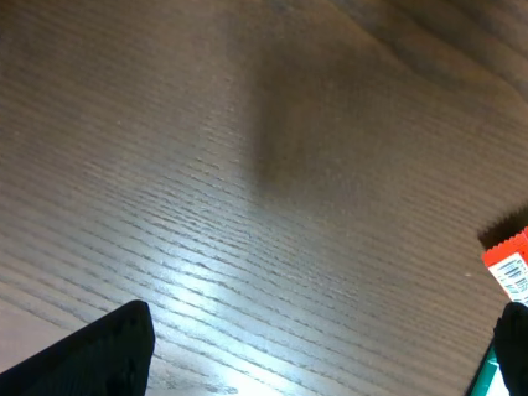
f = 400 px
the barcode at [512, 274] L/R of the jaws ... Right
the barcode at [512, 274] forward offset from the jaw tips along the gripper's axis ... 8 centimeters
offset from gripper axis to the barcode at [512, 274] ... Right 9 centimeters and down 5 centimeters
